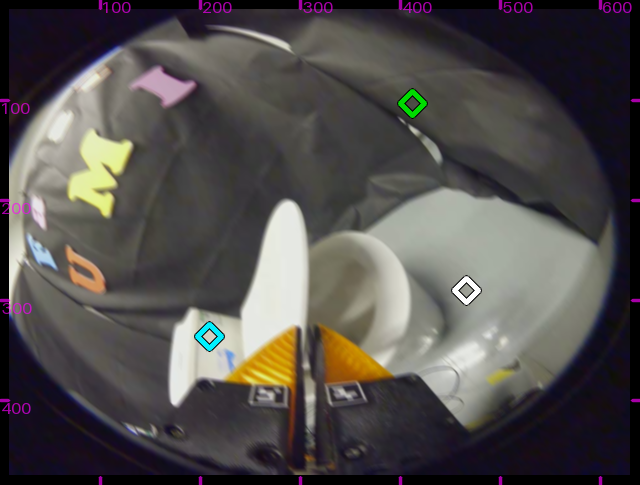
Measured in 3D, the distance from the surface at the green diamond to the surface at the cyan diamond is 94 centimeters.
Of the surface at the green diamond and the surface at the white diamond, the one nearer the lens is the surface at the green diamond.
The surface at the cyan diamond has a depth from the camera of 47 centimeters.
